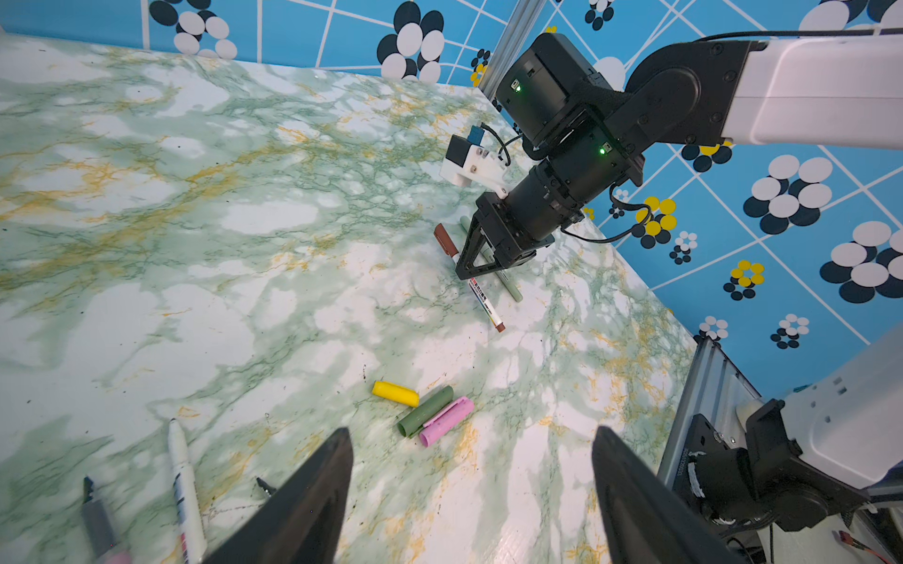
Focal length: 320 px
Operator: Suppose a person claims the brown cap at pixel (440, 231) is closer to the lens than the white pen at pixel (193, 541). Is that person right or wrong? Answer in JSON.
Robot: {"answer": "wrong"}
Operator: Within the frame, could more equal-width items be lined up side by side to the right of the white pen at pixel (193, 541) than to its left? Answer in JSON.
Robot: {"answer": "yes"}
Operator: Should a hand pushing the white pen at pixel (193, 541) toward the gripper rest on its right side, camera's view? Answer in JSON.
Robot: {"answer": "no"}
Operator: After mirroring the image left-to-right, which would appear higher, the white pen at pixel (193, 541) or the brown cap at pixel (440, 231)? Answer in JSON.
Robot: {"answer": "the brown cap"}
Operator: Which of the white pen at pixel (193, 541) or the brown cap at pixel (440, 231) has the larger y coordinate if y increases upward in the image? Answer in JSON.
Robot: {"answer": "the brown cap"}
